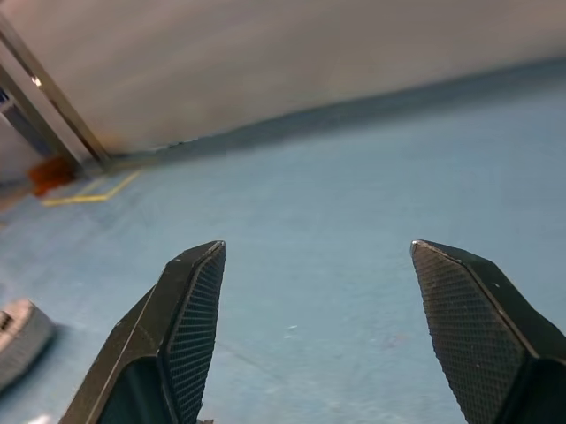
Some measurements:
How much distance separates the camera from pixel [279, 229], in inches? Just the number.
14
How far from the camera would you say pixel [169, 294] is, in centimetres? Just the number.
7
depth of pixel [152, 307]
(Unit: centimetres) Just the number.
7
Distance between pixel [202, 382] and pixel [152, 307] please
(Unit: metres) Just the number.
0.02
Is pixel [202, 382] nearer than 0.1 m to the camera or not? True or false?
true
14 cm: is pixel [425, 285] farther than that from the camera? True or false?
false
